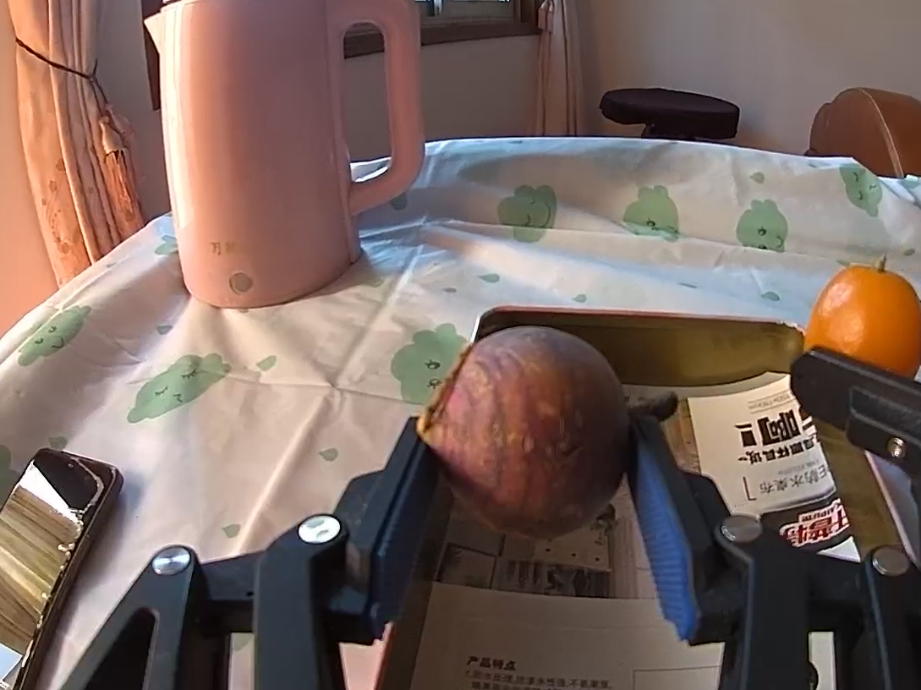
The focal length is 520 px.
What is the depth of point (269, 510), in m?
0.177
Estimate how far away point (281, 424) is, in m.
0.221
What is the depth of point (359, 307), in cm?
31.1
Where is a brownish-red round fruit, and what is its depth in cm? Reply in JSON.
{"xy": [525, 424], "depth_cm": 9.8}
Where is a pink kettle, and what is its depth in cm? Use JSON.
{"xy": [266, 199], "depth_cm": 29.0}
